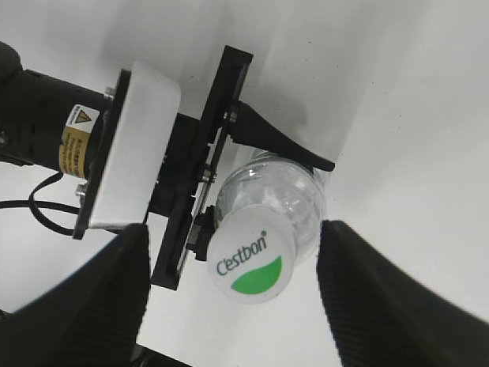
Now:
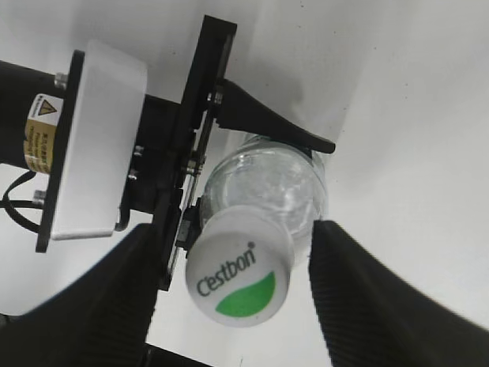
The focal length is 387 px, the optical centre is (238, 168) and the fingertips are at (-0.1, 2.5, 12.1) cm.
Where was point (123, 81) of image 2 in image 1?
[162, 97]
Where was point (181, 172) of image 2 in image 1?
[197, 180]
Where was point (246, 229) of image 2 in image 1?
[259, 221]
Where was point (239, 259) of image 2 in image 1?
[253, 244]
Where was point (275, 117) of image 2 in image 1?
[282, 137]
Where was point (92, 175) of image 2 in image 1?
[129, 174]
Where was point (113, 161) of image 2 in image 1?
[147, 163]
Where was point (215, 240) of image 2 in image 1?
[233, 229]
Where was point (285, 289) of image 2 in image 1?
[290, 273]
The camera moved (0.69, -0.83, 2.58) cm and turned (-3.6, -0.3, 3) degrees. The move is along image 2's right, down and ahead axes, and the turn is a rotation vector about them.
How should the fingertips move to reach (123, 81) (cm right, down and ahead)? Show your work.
Match in image 1: (162, 97)
Lens distortion: small
With the camera's turn undone = (162, 97) rotated by (3.6, 0.3, -3) degrees = (159, 76)
Parallax in x = 159 − 123 = 36 px
Pixels from centre = 159 − 238 = -79 px
Depth = (focal length × move right − pixels from centre × move ahead) / parallax = (387 × 0.69 − (-79) × 2.58) / 36 = (267.03 − (-203.82)) / 36 = 470.85 / 36 = 13.1 cm
Right of the camera = (x − centre x) × depth / focal length = (123 − 238) × 13.1 / 387 = -3.9 cm
Down from the camera = (y − centre y) × depth / focal length = (81 − 168) × 13.1 / 387 = -2.9 cm
From the fingertips = (right, down, depth) − fingertips = (-3.9, -2.9, 13.1) − (-0.1, 2.5, 12.1) = (-3.8, -5.4, 1.0) cm
Between the fingers? no
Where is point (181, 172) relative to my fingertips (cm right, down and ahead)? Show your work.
Match in image 1: (197, 180)
Lens distortion: small
With the camera's turn undone = (197, 180) rotated by (3.6, 0.3, -3) degrees = (199, 158)
Parallax in x = 199 − 181 = 18 px
Pixels from centre = 199 − 238 = -39 px
Depth = (focal length × move right − pixels from centre × move ahead) / parallax = (387 × 0.69 − (-39) × 2.58) / 18 = (267.03 − (-100.62)) / 18 = 367.65 / 18 = 20.4 cm
Right of the camera = (x − centre x) × depth / focal length = (181 − 238) × 20.4 / 387 = -3.0 cm
Down from the camera = (y − centre y) × depth / focal length = (172 − 168) × 20.4 / 387 = 0.2 cm
From the fingertips = (right, down, depth) − fingertips = (-3.0, 0.2, 20.4) − (-0.1, 2.5, 12.1) = (-2.9, -2.3, 8.3) cm
Between the fingers? no
